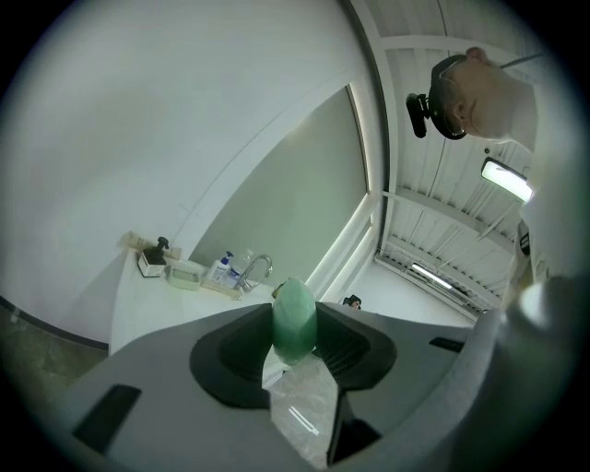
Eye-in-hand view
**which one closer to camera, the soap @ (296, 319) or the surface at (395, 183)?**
soap @ (296, 319)

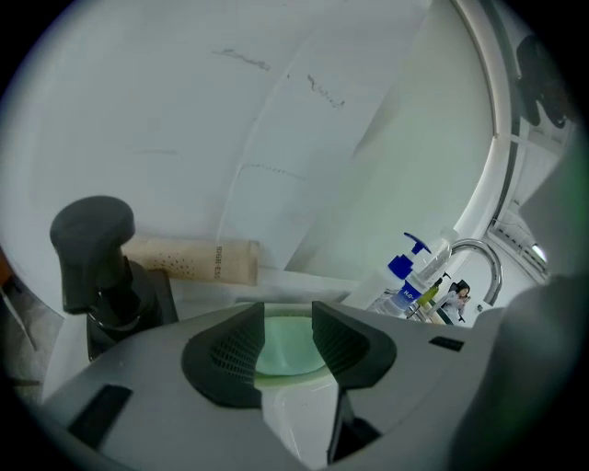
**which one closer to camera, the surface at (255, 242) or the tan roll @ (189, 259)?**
tan roll @ (189, 259)

